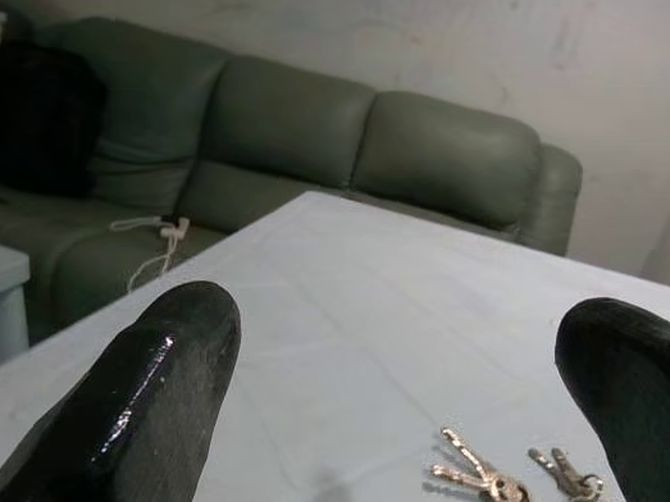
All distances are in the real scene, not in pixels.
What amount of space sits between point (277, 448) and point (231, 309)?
0.610ft

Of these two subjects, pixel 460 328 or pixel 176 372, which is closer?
pixel 176 372

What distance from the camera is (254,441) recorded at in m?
0.261

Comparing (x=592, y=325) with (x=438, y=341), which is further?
(x=438, y=341)

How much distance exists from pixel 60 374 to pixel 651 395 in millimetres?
283

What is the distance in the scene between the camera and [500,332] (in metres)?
0.487

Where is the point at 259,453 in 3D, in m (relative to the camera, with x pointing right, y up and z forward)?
(-0.037, -0.100, 0.253)

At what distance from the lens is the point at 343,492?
24.1 centimetres

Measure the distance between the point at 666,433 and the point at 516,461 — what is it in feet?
0.824

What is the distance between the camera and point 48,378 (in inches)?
10.69

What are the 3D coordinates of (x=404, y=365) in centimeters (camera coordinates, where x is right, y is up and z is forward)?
(5.1, -8.5, 37.6)

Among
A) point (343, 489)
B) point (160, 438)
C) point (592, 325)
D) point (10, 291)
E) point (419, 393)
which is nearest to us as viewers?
point (160, 438)

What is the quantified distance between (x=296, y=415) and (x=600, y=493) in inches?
6.97

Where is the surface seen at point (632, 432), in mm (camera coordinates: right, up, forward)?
(47, -29, 77)

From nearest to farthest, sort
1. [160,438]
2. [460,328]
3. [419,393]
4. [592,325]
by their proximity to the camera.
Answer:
1. [160,438]
2. [592,325]
3. [419,393]
4. [460,328]

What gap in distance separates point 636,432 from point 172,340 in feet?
0.235

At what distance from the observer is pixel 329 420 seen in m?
0.292

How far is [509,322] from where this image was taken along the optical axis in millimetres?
520

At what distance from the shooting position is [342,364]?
35.8 centimetres

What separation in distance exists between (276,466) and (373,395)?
97 millimetres

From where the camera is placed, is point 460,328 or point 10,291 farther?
point 10,291

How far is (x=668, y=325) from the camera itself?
3.06 inches

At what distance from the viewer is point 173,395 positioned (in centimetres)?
7.1
